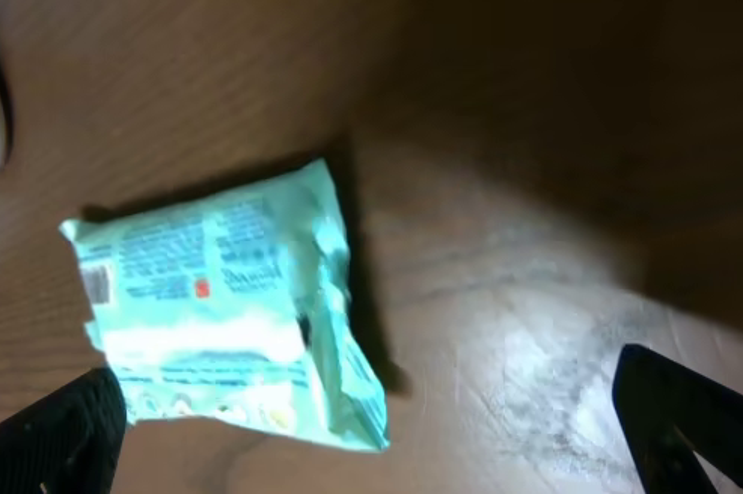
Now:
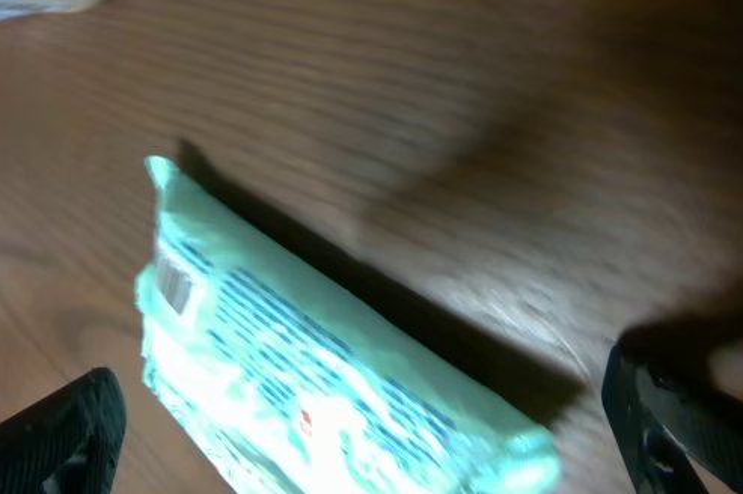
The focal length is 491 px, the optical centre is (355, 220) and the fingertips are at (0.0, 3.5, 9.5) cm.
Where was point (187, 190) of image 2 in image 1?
[89, 227]
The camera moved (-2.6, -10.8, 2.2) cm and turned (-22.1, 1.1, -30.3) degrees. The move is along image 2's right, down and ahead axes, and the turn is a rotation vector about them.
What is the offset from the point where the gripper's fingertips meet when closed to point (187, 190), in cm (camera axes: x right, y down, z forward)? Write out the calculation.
Same point in image 1: (89, 227)
Lens distortion: small
Without the rotation = (89, 227) rotated by (22.1, -1.1, 30.3) degrees = (132, -128)
Shift in y = -128 - 190 = -318 px
Pixels from centre = -128 - 220 = -348 px
Depth = (focal length * move down - pixels from centre * move ahead) / shift = (491 * (-10.8) - (-348) * 2.2) / (-318) = (-5302.8 - (-765.6)) / (-318) = -4537.2 / (-318) = 14.3 cm
Right of the camera = (x - centre x) * depth / focal length = (187 - 355) * 14.3 / 491 = -4.9 cm
Down from the camera = (y - centre y) * depth / focal length = (190 - 220) * 14.3 / 491 = -0.9 cm
Offset = (right, down, depth) - fingertips = (-4.9, -0.9, 14.3) - (0.0, 3.5, 9.5) = (-4.9, -4.4, 4.8) cm
Is that point where the fingertips would close? no
